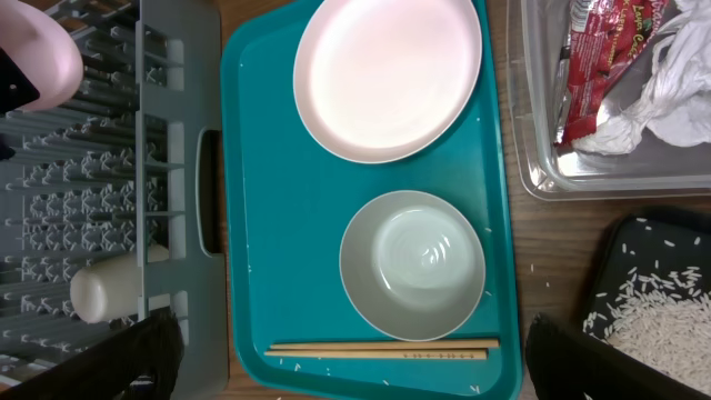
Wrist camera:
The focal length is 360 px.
Straight-line distance, gripper fingertips to the white cup at (104, 289)?
361 millimeters.

What is the distance that the fingertips are from the white tissue at (670, 110)?
274 millimeters.

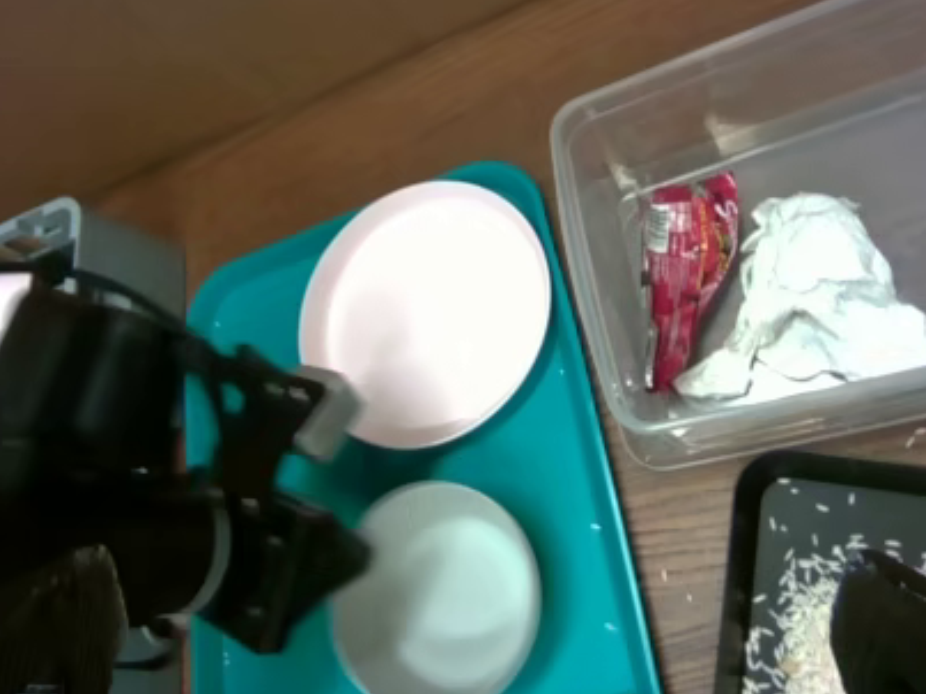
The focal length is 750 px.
Straight-line distance, gripper fingertips to the white tissue at (826, 332)?
345 millimeters.

What is the distance that the fingertips are from the red wrapper at (692, 214)?
383 millimeters.

